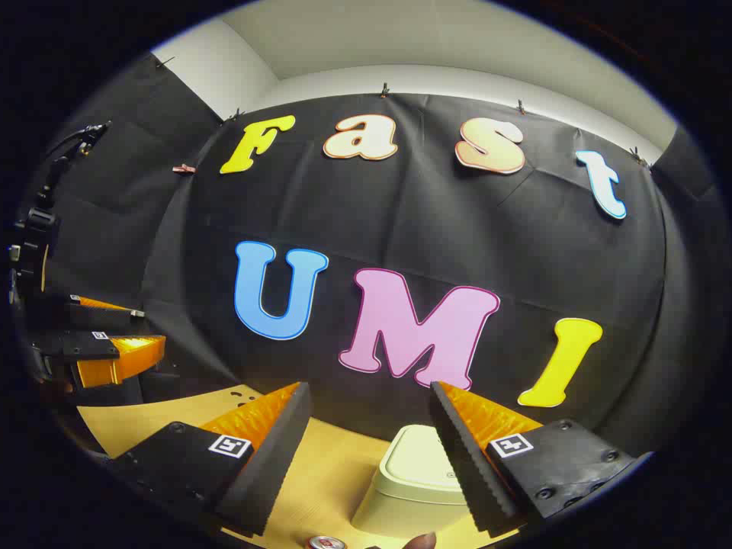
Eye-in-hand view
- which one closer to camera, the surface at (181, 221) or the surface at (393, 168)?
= surface at (393, 168)
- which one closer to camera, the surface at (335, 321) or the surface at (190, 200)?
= surface at (335, 321)
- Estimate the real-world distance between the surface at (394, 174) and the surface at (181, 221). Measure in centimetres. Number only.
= 79.9
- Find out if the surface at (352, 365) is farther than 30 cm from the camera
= yes
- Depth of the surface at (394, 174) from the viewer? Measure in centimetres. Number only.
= 60.6
